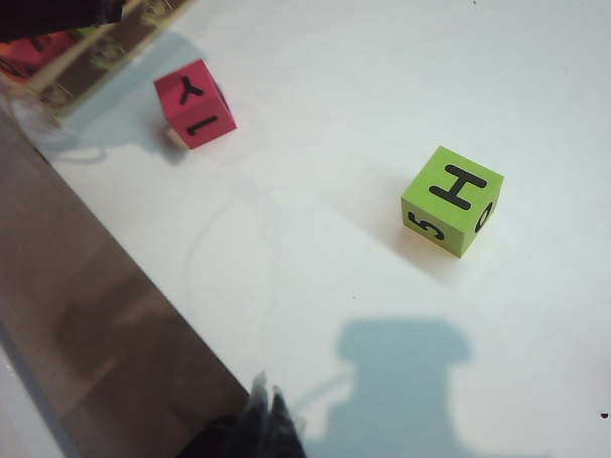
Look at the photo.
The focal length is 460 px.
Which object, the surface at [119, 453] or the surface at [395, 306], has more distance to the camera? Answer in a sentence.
The more distant is the surface at [119, 453].
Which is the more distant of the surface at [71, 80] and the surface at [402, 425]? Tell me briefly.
Probably the surface at [71, 80].
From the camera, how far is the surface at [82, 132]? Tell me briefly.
Depth: 49.6 centimetres.
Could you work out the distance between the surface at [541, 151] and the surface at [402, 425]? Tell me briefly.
Somewhere around 23.8 centimetres.
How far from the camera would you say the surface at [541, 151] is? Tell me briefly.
Depth: 36.8 centimetres.
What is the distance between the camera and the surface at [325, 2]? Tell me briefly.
Roughly 49.2 centimetres from the viewpoint.
